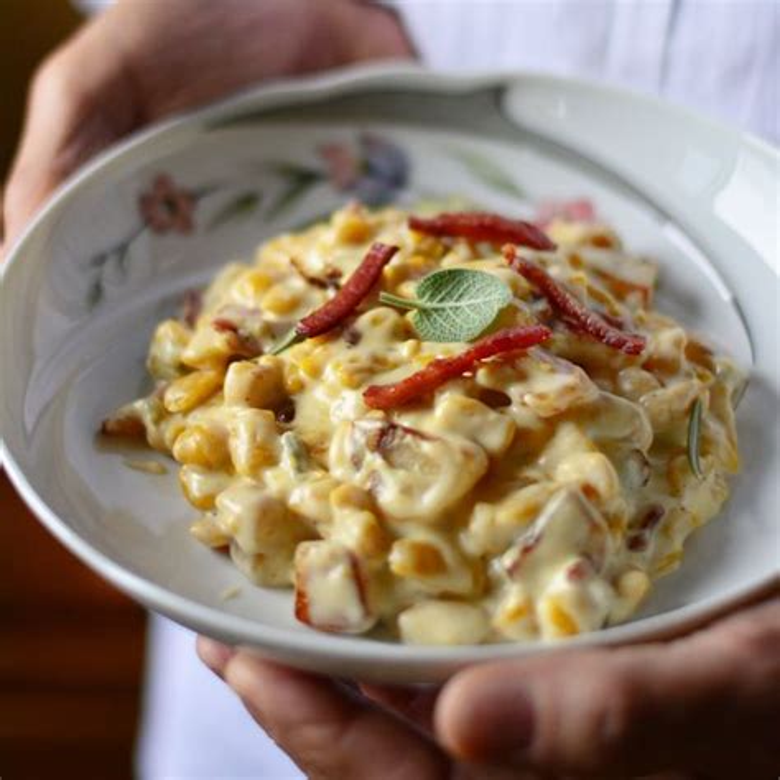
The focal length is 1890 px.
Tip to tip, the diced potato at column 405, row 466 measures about 31 mm.
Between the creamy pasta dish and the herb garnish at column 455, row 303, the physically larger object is the creamy pasta dish.
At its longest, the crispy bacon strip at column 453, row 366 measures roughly 42 mm.
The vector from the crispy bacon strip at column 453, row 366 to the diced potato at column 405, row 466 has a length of 26 mm.
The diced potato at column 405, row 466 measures 19 mm across.
